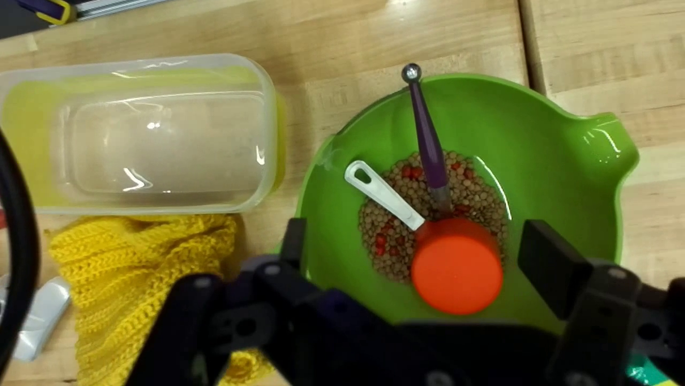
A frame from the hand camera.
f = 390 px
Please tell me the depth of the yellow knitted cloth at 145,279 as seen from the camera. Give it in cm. I'd say 31.8 cm.
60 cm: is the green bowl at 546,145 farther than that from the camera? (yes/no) no
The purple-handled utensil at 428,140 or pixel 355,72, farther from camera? Pixel 355,72 is deeper.
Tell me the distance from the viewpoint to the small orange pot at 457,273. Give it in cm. 25.0 cm or so.
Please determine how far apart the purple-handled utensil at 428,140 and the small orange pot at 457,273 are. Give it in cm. Roughly 8.7 cm.
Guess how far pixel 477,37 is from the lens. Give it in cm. Pixel 477,37 sits about 31.4 cm away.
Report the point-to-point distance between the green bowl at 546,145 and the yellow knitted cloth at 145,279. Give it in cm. They're about 31.5 cm apart.
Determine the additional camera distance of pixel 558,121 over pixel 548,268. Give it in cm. Pixel 558,121 is farther by 9.2 cm.
